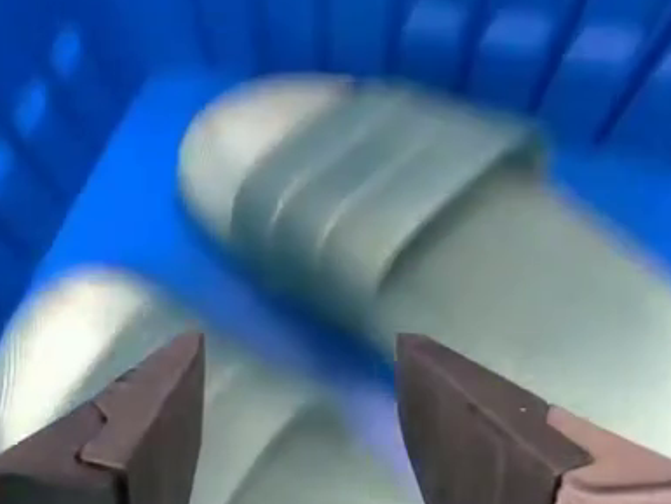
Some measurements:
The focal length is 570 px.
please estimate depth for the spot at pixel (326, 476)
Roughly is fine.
approximately 18 cm
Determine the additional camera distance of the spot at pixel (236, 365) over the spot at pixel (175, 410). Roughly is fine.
approximately 10 cm
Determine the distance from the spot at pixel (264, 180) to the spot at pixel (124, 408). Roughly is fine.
approximately 15 cm
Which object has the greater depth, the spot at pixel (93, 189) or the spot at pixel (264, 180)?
the spot at pixel (93, 189)
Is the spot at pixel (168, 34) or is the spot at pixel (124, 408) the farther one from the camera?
the spot at pixel (168, 34)
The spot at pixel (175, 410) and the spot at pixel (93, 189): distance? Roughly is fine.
approximately 22 cm
